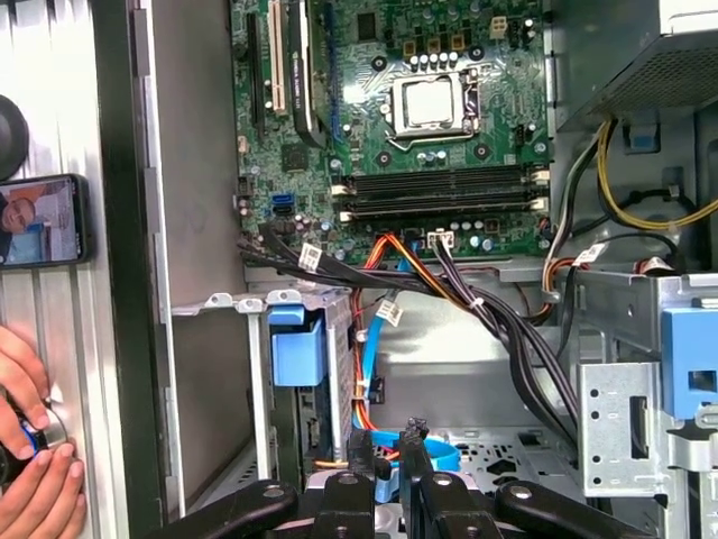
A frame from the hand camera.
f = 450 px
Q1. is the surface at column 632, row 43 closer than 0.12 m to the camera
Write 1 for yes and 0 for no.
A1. 0

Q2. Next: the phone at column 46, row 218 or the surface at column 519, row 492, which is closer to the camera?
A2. surface at column 519, row 492

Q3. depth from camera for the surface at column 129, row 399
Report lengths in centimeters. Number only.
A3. 21.5

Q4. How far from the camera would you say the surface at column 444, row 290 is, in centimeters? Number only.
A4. 29.5

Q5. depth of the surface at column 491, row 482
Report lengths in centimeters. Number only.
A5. 29.9

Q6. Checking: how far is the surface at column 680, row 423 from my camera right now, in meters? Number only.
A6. 0.195

